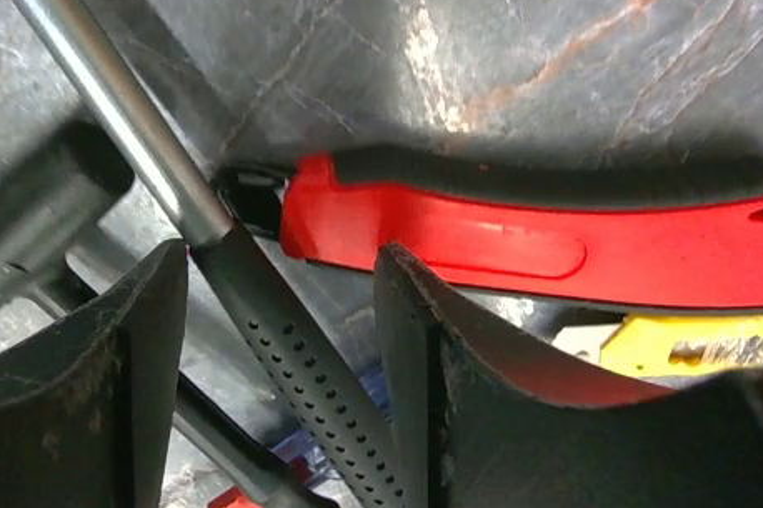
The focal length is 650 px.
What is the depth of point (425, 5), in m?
0.15
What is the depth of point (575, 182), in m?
0.15
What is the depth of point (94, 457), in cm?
7.6
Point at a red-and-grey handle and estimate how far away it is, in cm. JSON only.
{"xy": [722, 235], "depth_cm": 15.0}
